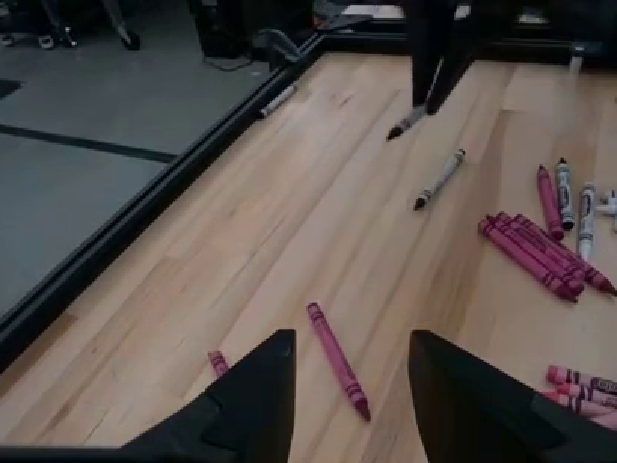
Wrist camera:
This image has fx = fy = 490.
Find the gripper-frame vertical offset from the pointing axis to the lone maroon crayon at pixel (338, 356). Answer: down 9.7 cm
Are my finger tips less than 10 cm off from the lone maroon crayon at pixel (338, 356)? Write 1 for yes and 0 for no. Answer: 0
